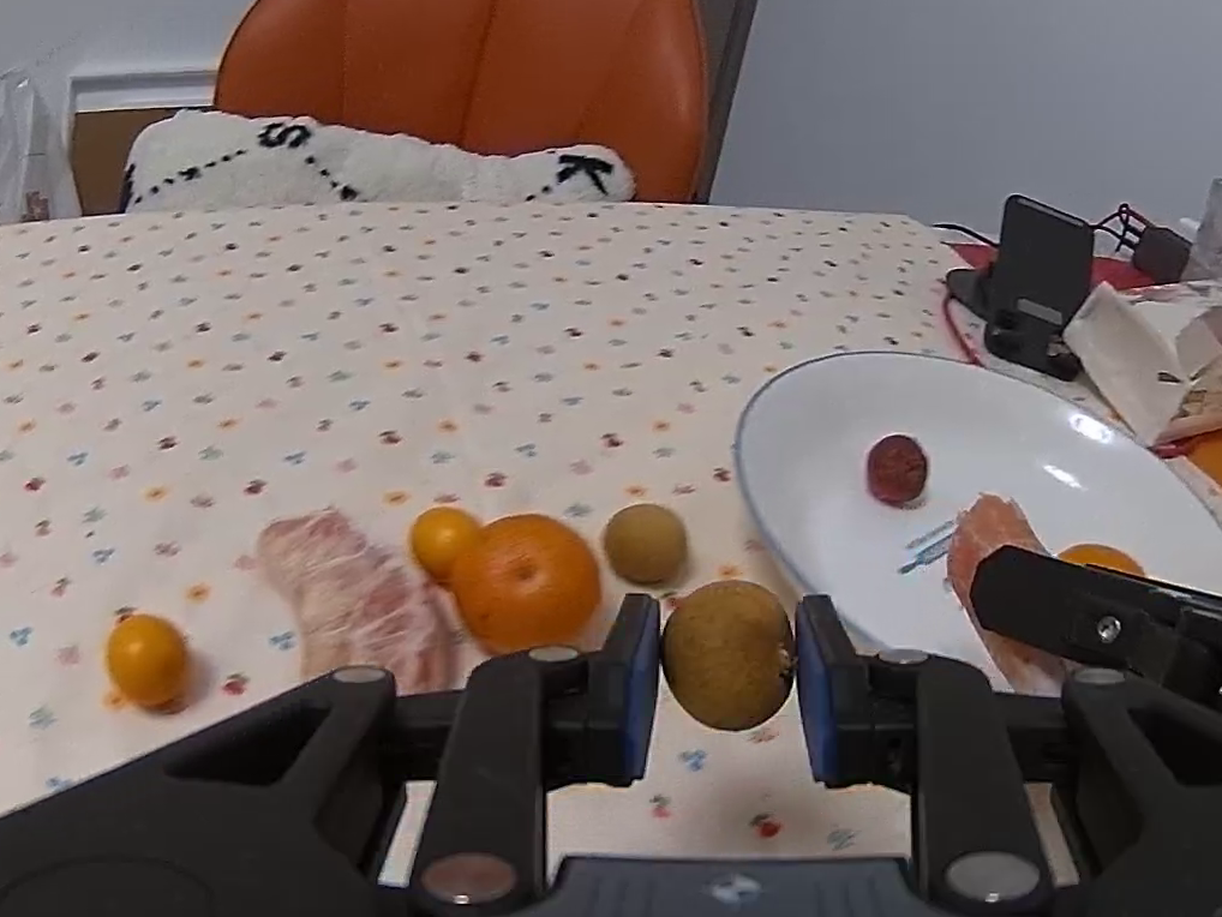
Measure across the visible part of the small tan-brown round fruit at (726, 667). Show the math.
Physical size ≈ 2.5 cm
Edges: (726, 581), (726, 730)
Size in pixels = 730 − 581 = 149 px
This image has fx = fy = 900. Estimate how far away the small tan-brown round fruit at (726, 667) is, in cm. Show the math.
Depth = focal length × physical size ÷ size in pixels = 900 × 2.5 ÷ 149 = 15.1 cm
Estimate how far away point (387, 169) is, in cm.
70.7
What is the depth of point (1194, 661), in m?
0.12
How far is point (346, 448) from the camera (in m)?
0.31
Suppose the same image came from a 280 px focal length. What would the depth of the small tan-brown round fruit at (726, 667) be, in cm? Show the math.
Depth = focal length × physical size ÷ size in pixels = 280 × 2.5 ÷ 149 = 4.7 cm
